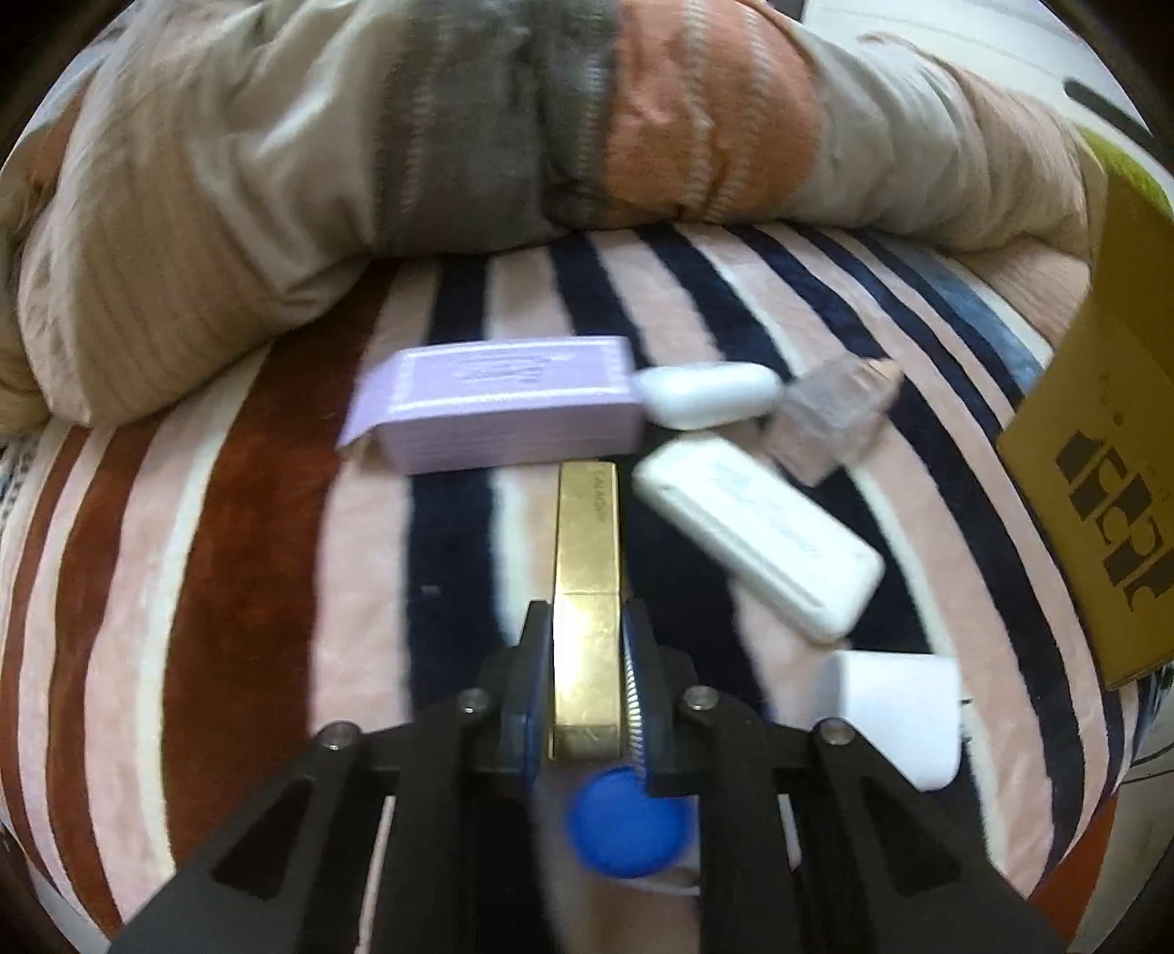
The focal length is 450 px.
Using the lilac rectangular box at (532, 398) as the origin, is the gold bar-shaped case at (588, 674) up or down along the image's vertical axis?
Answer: down
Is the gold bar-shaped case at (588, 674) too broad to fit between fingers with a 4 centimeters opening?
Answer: no
